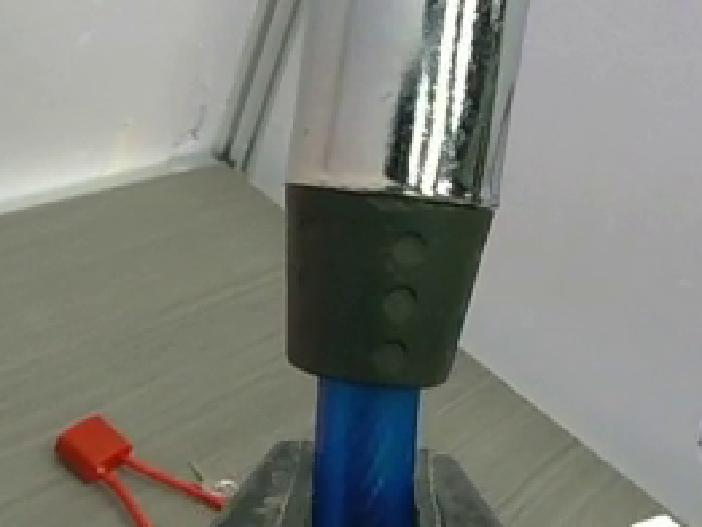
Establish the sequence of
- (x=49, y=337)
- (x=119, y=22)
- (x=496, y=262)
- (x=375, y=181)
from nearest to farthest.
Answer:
(x=375, y=181) → (x=49, y=337) → (x=119, y=22) → (x=496, y=262)

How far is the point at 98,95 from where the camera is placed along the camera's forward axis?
0.845 m

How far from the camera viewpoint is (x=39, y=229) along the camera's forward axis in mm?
792

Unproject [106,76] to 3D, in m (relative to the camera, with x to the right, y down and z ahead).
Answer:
(-0.191, -0.145, 0.842)

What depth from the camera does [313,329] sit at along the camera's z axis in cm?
12.0

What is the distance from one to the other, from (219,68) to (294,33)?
73mm

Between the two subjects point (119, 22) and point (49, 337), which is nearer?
point (49, 337)

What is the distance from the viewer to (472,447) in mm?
751

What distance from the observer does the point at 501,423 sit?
2.582 feet

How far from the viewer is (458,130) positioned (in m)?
0.114

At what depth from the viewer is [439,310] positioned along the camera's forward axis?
0.117m

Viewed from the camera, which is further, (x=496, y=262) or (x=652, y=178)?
(x=496, y=262)

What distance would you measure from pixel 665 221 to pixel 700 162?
5.1 centimetres

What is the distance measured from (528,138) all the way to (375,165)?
73.7cm

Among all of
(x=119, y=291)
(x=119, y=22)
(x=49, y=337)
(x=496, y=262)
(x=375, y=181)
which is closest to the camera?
(x=375, y=181)

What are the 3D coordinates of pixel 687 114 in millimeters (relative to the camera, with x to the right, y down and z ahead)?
(239, -105, 754)

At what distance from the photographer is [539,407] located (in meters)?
0.829

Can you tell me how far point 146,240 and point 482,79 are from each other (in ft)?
2.397

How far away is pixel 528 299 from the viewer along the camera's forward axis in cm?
86.3

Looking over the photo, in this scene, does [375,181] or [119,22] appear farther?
[119,22]

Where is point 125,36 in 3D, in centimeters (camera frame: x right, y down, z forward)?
(-17.4, -17.4, 83.4)

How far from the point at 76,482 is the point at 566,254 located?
1.388 feet

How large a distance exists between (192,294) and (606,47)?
354 millimetres
